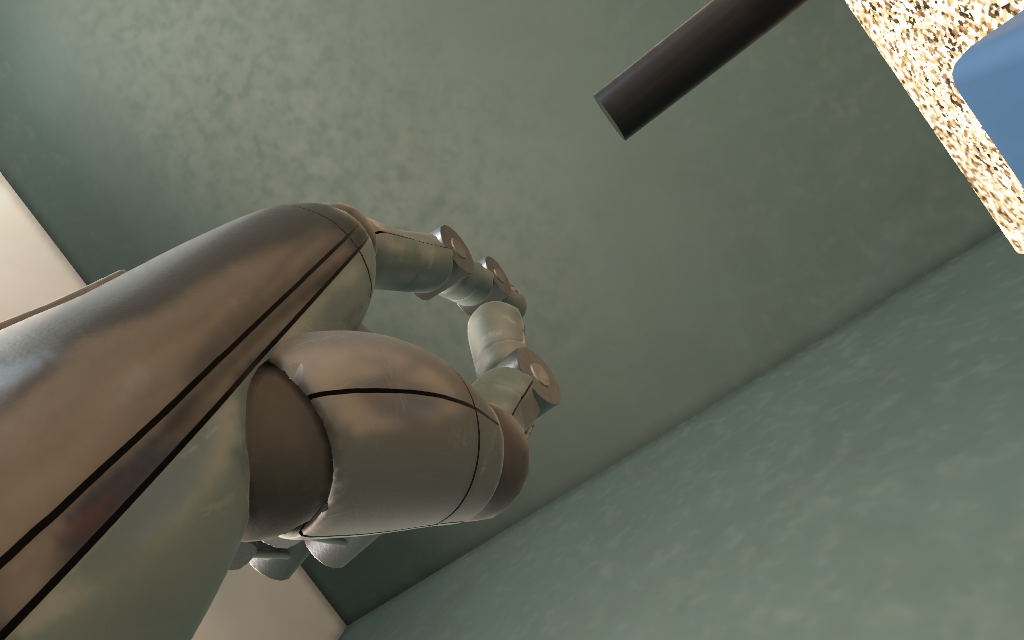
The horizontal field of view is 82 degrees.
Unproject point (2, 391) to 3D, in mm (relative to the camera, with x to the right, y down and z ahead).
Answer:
(-52, 7, 61)

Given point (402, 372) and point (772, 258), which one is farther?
point (772, 258)

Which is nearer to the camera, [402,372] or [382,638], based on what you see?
[402,372]

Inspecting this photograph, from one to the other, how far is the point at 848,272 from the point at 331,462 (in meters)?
1.692

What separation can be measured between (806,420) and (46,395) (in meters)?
1.367

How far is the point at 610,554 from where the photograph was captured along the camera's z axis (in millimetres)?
1273

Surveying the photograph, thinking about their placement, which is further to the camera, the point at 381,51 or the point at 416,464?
the point at 381,51

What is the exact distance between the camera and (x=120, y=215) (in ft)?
6.106

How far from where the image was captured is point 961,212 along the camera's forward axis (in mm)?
1452

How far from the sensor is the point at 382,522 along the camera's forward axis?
3.89 inches

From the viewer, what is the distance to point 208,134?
176.1cm

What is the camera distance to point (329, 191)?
1727 mm

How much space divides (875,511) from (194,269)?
1026 mm

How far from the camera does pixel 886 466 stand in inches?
37.48

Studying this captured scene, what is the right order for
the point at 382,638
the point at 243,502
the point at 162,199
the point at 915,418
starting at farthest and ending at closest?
the point at 162,199, the point at 382,638, the point at 915,418, the point at 243,502

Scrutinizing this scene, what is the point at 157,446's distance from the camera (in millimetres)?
65

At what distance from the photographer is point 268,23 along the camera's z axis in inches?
65.78

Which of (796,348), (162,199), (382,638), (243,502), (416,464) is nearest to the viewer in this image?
(243,502)

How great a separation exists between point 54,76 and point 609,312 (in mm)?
1826

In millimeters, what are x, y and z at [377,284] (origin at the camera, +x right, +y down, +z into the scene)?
(-36, -10, 159)

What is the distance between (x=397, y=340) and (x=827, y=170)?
1.646 m

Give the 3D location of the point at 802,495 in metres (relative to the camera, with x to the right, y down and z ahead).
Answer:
(0.501, 0.303, 1.026)

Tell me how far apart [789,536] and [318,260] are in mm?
1035
